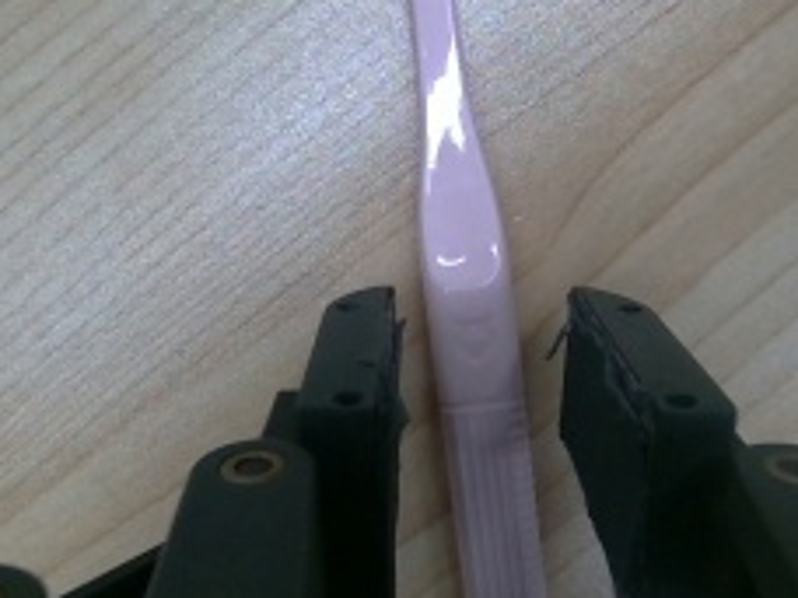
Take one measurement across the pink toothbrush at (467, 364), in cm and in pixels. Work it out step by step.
True span ≈ 1.2 cm
Opposite edges: (434, 368), (518, 358)
Span in pixels = sqrt((518 - 434)^2 + (368 - 358)^2) = 85 px
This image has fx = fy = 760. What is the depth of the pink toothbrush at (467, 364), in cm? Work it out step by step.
Depth = focal length * true span / span in pixels = 760 * 1.2 / 85 = 10.7 cm
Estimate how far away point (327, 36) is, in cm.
10.7
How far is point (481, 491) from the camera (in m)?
0.12
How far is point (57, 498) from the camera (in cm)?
11.8
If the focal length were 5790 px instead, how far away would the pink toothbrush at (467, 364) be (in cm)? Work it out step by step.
Depth = focal length * true span / span in pixels = 5790 * 1.2 / 85 = 81.7 cm
